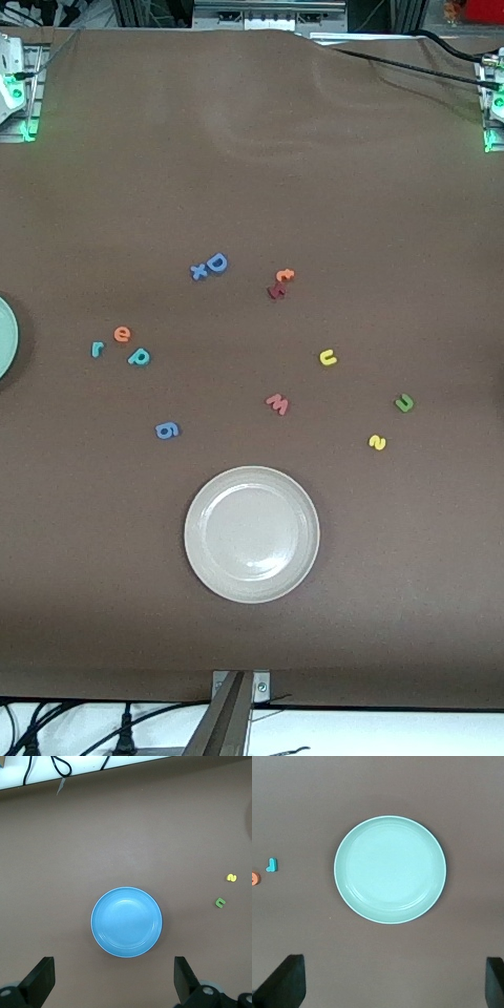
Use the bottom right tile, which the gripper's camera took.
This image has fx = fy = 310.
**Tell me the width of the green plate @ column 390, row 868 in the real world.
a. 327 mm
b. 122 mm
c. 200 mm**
c

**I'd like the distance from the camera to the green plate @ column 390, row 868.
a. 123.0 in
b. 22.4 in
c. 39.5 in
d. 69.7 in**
b

